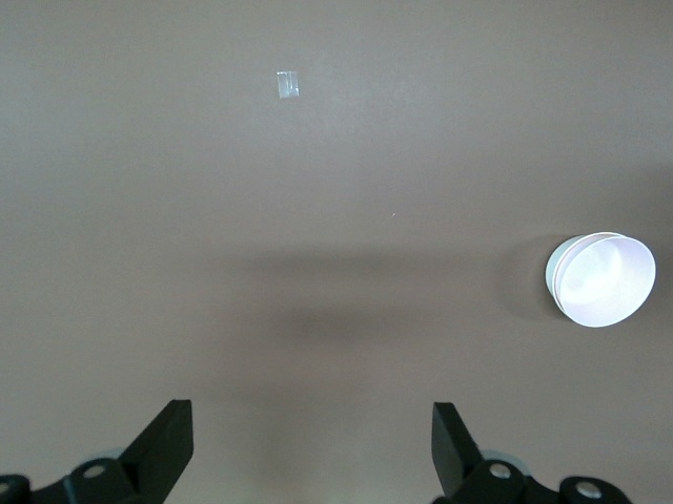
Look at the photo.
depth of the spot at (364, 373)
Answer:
58.6 cm.
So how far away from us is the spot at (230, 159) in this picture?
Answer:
52.1 cm.
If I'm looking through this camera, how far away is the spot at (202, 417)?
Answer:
60.9 cm.
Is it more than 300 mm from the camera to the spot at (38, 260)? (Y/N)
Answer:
Y.
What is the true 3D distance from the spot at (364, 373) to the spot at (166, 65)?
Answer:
48.2 cm.
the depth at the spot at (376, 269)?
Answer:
55.1 cm.
